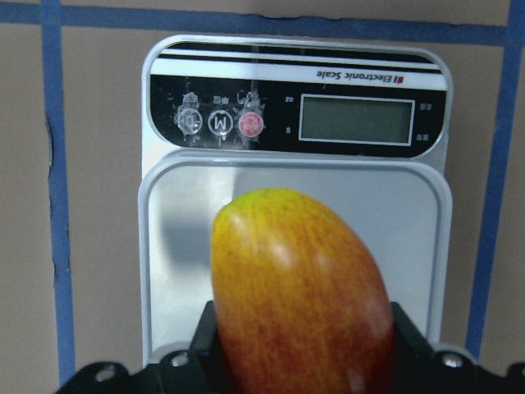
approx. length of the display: 5.3 centimetres
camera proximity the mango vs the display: The mango
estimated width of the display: 2.1 centimetres
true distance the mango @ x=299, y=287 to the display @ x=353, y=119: 9.6 centimetres
